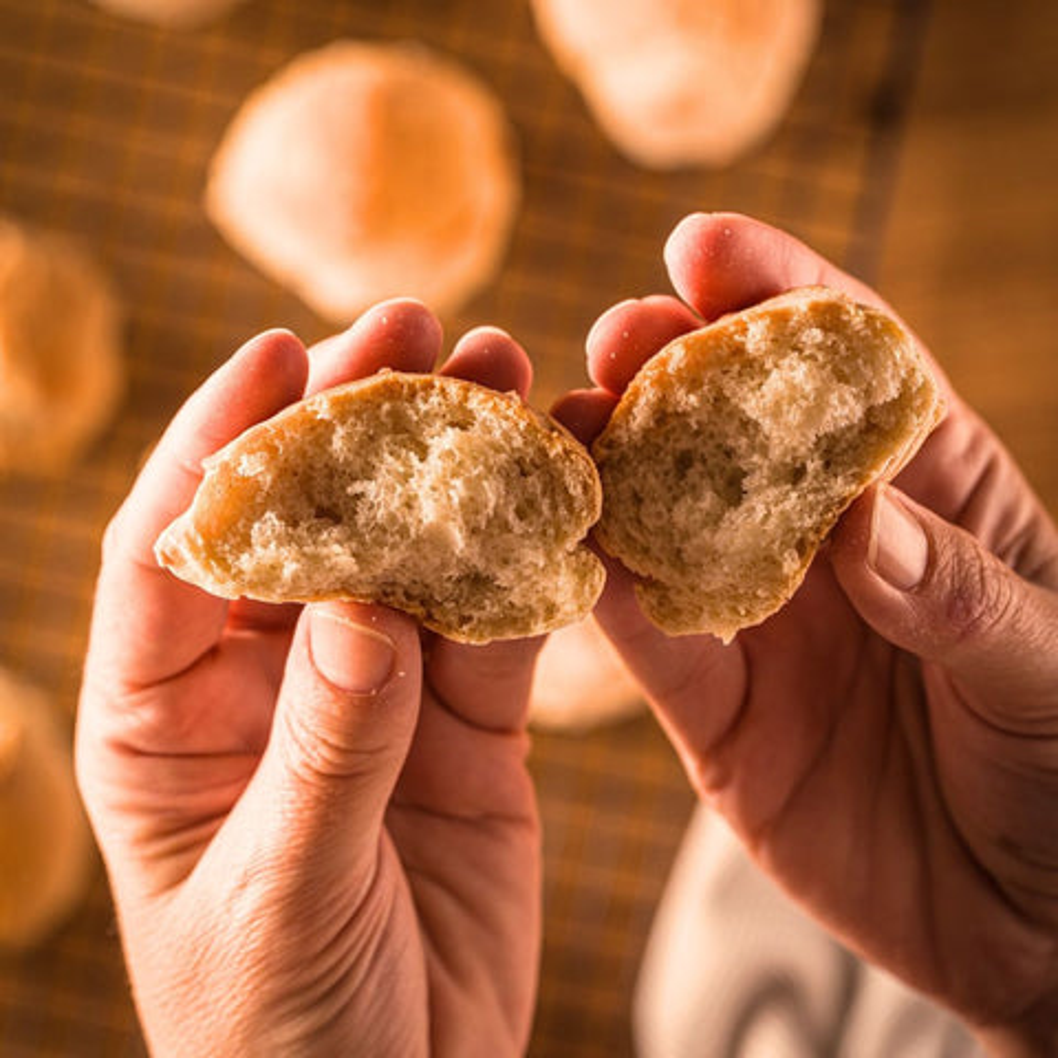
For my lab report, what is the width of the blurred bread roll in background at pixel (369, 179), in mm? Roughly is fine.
69 millimetres
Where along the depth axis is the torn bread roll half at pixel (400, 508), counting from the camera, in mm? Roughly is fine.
274 millimetres
